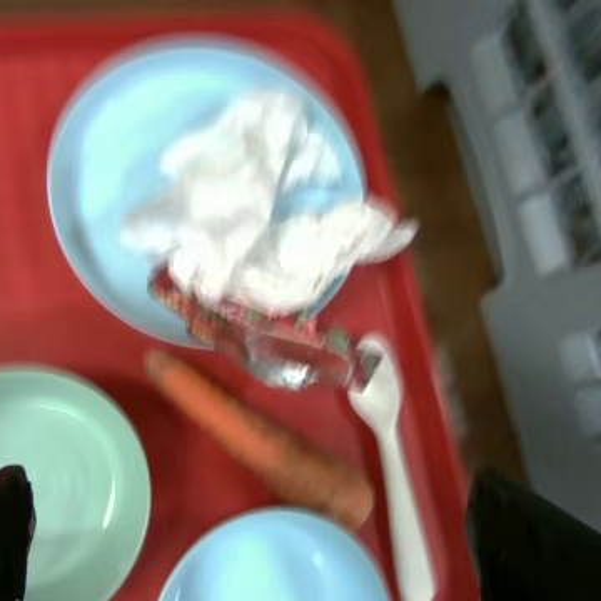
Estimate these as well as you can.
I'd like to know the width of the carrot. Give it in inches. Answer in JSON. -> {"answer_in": 1.0}
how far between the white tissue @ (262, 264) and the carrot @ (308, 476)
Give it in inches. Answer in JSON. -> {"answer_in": 4.5}
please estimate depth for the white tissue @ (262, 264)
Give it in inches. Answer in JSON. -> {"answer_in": 11.8}
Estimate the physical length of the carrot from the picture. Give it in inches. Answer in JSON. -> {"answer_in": 5.3}
